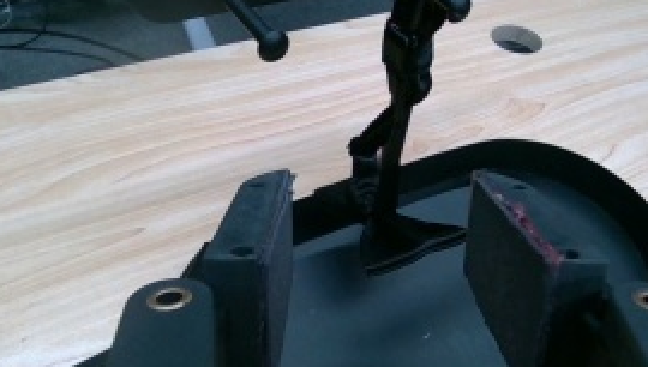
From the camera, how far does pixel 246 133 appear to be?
0.389 metres

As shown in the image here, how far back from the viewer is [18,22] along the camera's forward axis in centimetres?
157.3

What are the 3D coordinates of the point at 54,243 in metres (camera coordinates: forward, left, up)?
(0.316, 0.163, -0.036)

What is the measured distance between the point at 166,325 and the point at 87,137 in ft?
1.153

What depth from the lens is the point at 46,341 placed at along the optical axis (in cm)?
27.4

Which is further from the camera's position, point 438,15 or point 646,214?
point 646,214

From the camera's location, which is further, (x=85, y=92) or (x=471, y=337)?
(x=85, y=92)

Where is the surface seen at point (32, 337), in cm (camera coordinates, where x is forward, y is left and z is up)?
(27.6, 15.4, -8.1)

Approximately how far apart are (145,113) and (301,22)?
4.420 feet

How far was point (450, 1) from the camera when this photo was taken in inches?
6.42

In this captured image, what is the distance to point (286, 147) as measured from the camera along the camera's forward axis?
1.250 ft

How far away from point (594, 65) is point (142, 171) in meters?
0.401

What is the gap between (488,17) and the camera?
0.519 m

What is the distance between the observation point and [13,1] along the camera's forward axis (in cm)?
163.0

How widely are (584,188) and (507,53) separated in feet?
0.577

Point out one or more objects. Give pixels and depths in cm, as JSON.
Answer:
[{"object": "dark strap", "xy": [409, 77], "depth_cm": 19.6}]

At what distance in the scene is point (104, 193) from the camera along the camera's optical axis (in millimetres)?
344

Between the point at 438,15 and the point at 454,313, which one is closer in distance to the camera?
the point at 438,15
